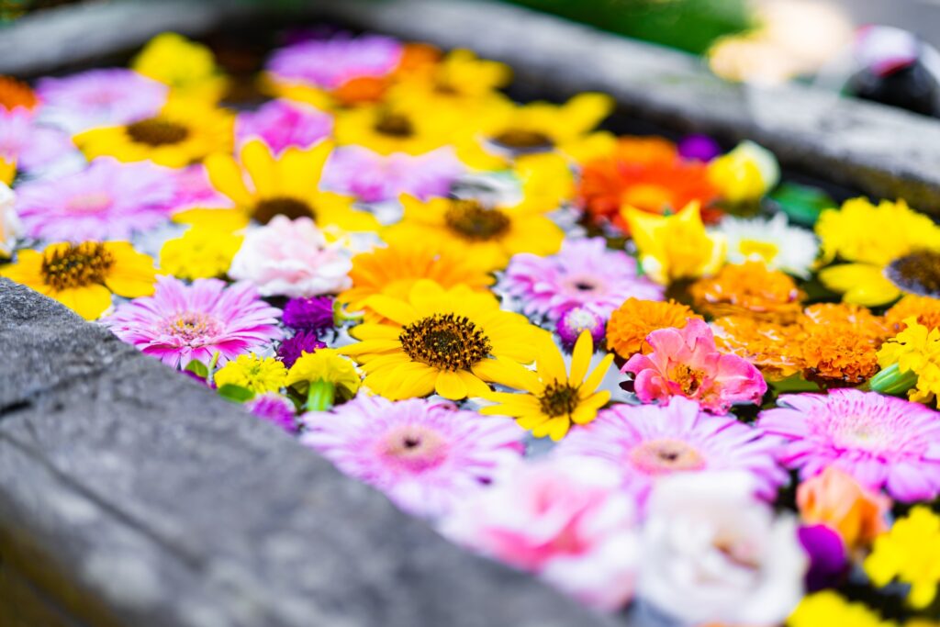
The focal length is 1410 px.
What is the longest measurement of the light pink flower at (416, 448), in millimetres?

Estimated 89 millimeters.

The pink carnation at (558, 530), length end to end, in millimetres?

Somewhere around 63 millimeters.

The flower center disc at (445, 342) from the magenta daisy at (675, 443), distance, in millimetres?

Approximately 117 millimeters.

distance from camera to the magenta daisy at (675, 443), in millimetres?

It's about 584 millimeters away.

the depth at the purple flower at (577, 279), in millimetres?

Roughly 719 millimeters.

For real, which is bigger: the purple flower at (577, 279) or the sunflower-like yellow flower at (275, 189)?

The sunflower-like yellow flower comes out bigger.

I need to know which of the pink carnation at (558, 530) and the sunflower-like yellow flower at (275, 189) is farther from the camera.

The sunflower-like yellow flower is further away.

